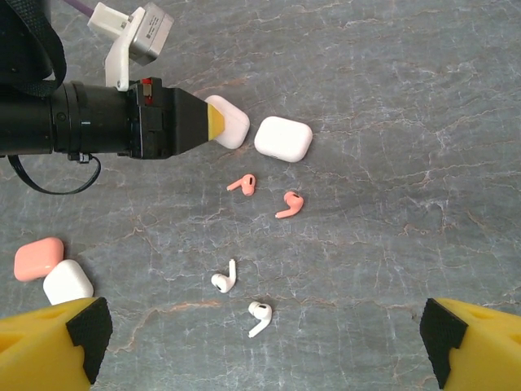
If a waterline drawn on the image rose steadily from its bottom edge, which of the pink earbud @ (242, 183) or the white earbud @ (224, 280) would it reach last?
the pink earbud
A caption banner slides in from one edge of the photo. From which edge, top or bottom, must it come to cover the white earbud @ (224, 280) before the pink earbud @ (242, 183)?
bottom
